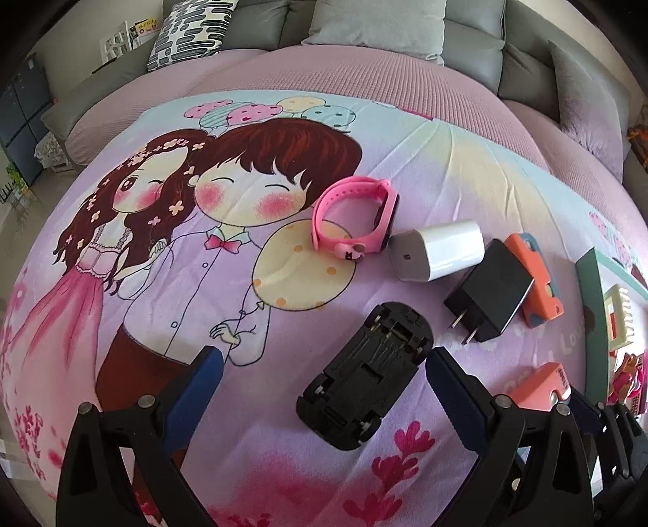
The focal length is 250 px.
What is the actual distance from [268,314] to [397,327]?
2.68 inches

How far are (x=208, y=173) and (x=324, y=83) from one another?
0.272 meters

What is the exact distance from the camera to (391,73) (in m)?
0.333

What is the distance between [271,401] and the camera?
0.364ft

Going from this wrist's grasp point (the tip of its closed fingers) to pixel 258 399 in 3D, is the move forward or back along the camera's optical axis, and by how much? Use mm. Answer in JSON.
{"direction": "back", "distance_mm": 19}

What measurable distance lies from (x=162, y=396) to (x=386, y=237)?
0.442 feet

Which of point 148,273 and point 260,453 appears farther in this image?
point 148,273

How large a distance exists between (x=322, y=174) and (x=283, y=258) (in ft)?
0.250

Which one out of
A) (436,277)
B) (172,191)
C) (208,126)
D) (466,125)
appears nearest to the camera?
(436,277)

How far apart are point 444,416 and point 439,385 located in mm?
33

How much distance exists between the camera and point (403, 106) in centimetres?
27.7

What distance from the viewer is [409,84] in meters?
0.313

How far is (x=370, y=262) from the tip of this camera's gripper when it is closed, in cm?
5.7

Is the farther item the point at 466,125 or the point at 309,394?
the point at 466,125

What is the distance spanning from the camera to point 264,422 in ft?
0.348

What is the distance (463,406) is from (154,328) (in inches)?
6.44

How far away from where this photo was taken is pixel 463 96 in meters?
0.320

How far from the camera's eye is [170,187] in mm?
172

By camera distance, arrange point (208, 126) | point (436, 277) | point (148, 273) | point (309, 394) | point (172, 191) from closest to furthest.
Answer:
point (309, 394), point (436, 277), point (148, 273), point (172, 191), point (208, 126)

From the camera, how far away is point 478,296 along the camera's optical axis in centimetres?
11.5

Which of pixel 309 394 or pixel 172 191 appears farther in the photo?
pixel 172 191

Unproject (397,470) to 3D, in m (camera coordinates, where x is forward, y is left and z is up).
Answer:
(0.094, -0.037, -0.096)

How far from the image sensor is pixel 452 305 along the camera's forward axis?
131 millimetres

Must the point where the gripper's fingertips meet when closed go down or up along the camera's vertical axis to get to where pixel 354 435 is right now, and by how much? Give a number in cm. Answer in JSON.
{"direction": "down", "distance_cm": 2.7}

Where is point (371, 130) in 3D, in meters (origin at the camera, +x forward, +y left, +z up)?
(0.211, -0.048, 0.147)

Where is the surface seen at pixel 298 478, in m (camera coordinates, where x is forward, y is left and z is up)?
(0.093, 0.012, -0.097)

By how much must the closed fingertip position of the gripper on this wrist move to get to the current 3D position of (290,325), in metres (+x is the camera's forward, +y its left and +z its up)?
(0.000, 0.017, 0.010)
